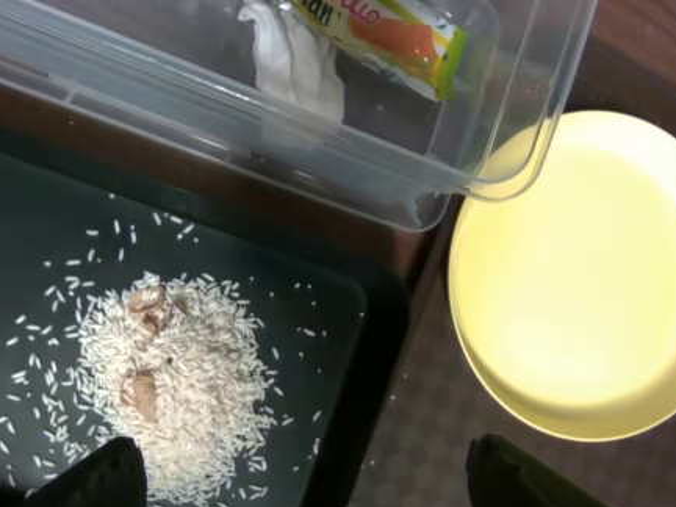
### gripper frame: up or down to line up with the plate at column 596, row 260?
Down.

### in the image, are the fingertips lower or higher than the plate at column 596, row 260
Lower.

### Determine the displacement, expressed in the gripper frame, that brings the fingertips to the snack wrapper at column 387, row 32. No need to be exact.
Right by 4 centimetres; up by 7 centimetres; forward by 22 centimetres.

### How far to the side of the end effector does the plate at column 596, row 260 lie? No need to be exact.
Right by 18 centimetres.

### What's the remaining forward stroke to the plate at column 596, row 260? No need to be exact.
About 21 centimetres.

